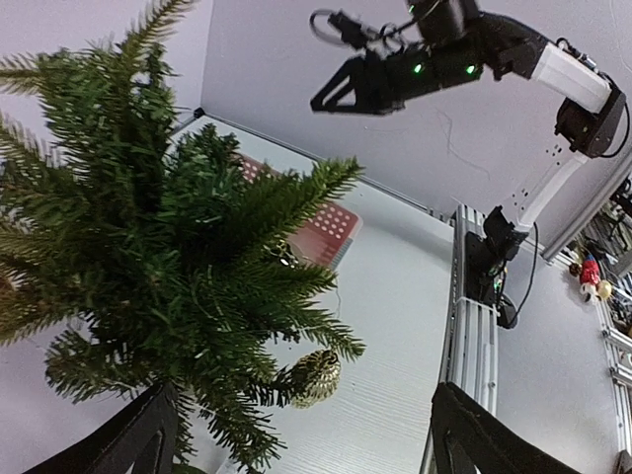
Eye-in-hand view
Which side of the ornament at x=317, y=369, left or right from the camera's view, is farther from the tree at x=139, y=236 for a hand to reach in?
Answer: right
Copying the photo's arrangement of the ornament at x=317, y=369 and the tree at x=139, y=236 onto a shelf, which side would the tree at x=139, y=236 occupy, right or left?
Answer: left
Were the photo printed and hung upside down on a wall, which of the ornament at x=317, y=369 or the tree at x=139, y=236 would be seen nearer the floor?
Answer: the tree
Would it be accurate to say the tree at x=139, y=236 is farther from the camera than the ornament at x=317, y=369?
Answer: no
